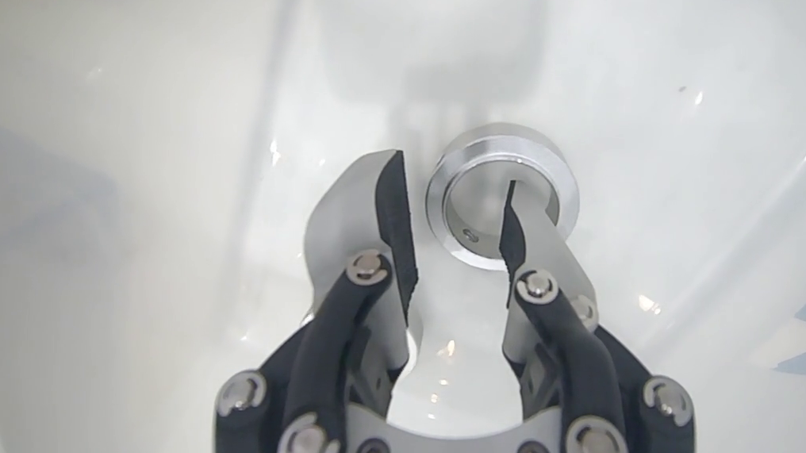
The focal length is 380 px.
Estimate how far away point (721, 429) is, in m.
0.190
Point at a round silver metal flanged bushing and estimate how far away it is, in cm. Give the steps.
Position in the image: (468, 189)
Opposite edges: (431, 228), (564, 160)
Size in the image = √((564 - 431)² + (228 - 160)²) = 149 px
Physical size ≈ 5.1 cm
Depth = focal length · physical size / size in the image = 380 · 5.1 / 149 = 13.0 cm
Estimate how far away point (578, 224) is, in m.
0.142
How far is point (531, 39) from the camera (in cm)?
11.6
